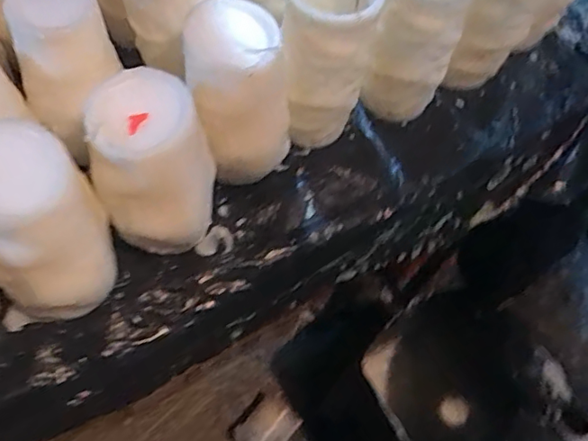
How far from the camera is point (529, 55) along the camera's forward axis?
1.583ft

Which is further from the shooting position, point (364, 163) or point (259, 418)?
point (259, 418)

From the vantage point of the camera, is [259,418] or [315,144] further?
[259,418]

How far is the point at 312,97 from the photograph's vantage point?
1.190 ft

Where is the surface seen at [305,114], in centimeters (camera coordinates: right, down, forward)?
(0.6, -7.3, 37.3)

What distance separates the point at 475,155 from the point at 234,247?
7.72 inches

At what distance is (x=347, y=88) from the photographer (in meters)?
0.36

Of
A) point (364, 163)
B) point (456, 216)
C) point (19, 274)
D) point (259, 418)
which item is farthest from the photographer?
point (259, 418)

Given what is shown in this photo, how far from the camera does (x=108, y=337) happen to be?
318mm

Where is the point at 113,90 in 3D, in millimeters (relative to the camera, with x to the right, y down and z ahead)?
(-98, -70, 278)

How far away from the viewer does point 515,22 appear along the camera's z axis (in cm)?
39.4

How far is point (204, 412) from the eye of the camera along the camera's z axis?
0.94 m

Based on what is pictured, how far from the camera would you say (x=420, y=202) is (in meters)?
0.40

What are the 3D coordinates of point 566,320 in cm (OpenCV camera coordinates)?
(54.1, 20.1, 119.8)

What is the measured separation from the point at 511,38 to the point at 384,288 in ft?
2.53

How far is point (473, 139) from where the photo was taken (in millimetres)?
429

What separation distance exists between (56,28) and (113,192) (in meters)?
0.11

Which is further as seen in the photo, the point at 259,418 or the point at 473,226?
the point at 259,418

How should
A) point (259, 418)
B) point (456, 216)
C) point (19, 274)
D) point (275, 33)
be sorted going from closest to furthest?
point (19, 274) → point (275, 33) → point (456, 216) → point (259, 418)

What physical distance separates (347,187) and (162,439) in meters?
0.73

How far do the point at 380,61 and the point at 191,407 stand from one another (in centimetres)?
75.4

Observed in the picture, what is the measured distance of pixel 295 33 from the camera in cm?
32.8

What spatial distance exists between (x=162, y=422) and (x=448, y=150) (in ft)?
2.44
